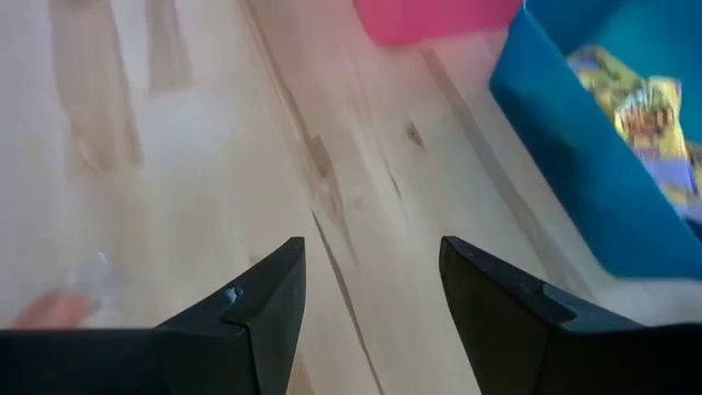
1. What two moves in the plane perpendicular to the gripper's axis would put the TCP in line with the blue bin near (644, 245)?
14.3 cm right, 3.3 cm down
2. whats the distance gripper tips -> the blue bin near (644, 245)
16.2 cm
